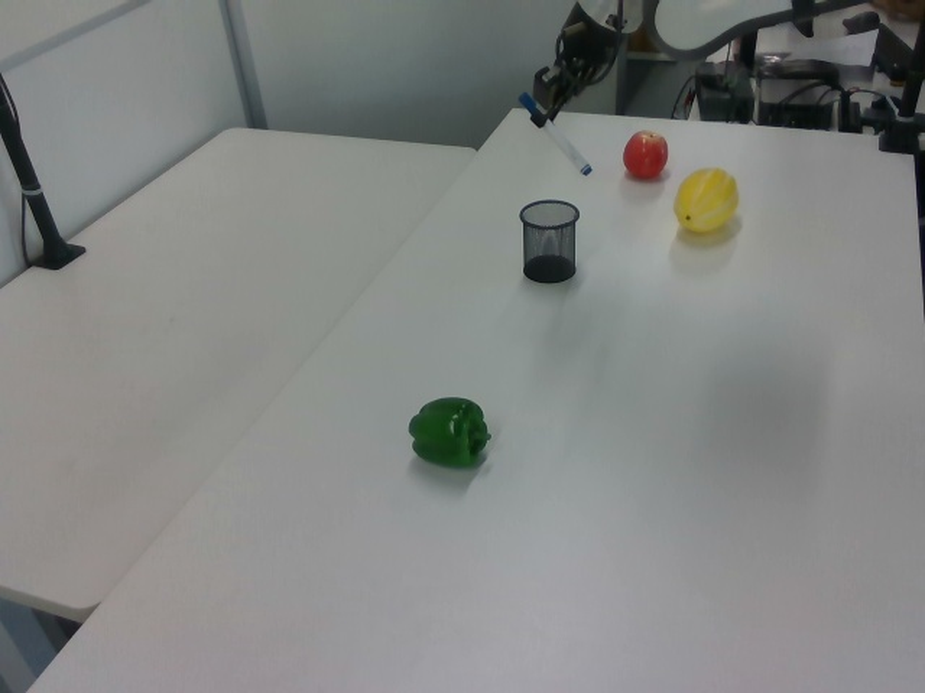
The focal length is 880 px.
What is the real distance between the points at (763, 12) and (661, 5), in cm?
10.2
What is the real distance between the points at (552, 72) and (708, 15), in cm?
24.8
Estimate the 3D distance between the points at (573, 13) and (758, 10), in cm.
25.9
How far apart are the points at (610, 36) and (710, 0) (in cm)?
18.7
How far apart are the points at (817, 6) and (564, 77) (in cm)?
33.2
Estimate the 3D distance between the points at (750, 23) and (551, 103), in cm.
30.9
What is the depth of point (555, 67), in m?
1.10
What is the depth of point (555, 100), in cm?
115.1
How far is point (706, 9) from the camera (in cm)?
89.0
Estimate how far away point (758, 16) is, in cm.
88.4
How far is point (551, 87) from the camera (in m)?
1.10
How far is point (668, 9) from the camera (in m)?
0.90
